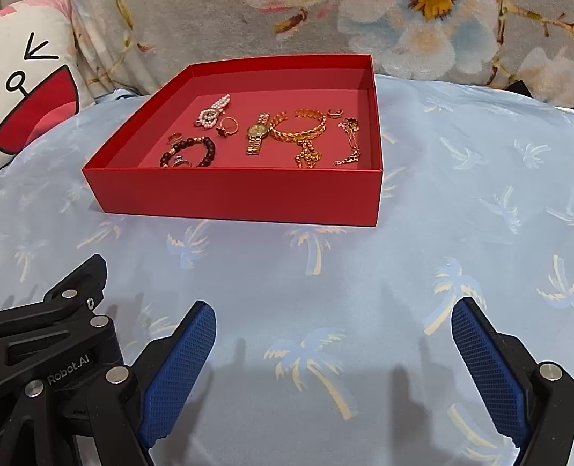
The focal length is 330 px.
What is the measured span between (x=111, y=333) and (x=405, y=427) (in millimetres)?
125

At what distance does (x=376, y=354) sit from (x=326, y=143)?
0.21 m

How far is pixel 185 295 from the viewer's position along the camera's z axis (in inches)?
7.67

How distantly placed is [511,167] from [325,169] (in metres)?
0.20

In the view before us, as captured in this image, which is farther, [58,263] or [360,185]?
[58,263]

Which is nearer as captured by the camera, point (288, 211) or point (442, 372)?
point (442, 372)

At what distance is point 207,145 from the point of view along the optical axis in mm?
319

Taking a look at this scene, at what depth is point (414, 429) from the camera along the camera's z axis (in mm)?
121

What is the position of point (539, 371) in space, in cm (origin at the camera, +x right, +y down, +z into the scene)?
(5.9, 3.5, 5.8)

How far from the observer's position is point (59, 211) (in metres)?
0.28

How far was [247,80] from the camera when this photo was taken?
39.8cm

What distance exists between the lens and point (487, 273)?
0.18 m

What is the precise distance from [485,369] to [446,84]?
1.401 feet

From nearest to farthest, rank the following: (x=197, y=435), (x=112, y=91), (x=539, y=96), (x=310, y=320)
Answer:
(x=197, y=435) → (x=310, y=320) → (x=539, y=96) → (x=112, y=91)

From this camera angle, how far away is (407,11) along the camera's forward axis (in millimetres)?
341

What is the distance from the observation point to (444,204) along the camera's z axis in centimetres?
23.5

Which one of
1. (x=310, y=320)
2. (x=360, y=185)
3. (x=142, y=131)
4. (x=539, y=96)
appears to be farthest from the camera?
(x=539, y=96)

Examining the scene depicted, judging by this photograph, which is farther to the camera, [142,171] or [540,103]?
[540,103]

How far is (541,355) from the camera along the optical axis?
5.20 inches

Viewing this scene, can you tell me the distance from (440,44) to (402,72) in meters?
0.07

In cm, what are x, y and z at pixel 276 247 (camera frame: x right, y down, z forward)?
(-0.7, 0.9, 22.1)

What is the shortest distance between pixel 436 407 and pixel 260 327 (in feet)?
0.32

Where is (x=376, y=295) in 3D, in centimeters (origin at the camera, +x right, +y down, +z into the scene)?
(5.0, 3.6, 18.3)
